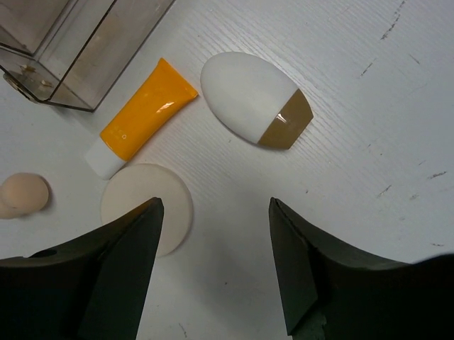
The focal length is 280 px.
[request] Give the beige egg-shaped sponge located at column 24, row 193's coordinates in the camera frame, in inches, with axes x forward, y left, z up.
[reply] [9.8, 7.2, -0.7]
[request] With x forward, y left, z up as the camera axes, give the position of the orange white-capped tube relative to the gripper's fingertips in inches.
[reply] [3.6, 1.8, 3.4]
